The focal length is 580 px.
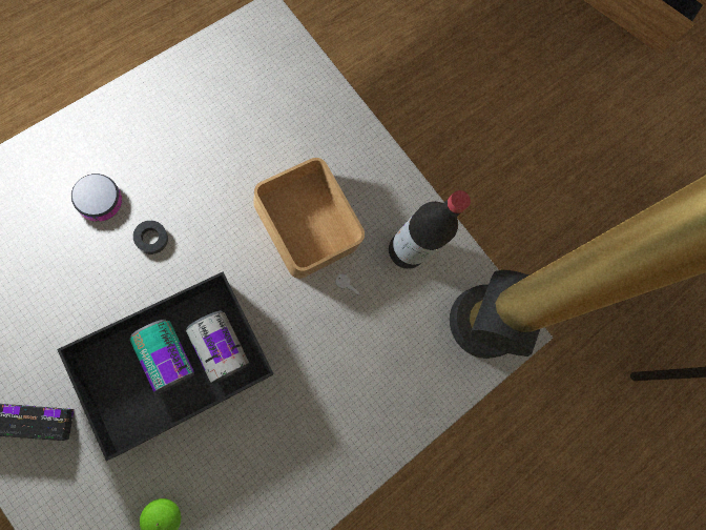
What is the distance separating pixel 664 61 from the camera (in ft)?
7.10

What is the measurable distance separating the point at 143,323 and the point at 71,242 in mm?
203

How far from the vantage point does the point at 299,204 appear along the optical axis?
1.14 meters

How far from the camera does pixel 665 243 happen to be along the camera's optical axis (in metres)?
0.57

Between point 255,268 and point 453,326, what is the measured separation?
1.289 feet

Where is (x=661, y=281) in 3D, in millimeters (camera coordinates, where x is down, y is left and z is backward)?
(17, -319, -622)

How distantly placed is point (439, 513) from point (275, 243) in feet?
3.33

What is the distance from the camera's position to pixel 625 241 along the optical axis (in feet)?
2.07

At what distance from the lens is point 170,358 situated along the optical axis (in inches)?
38.13

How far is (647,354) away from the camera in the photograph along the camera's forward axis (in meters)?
1.89

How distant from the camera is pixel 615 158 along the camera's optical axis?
6.677 ft

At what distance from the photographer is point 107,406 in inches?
39.34

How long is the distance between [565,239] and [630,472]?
734 millimetres

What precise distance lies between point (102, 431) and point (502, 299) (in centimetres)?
70.2

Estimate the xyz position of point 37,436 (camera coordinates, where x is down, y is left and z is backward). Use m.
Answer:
(0.284, 0.522, -0.937)

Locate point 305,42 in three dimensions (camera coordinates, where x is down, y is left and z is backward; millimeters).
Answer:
(-471, 102, -1230)

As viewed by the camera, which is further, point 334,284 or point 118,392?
point 334,284

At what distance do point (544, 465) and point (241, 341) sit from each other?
1.13 meters

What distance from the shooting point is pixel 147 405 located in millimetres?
1011
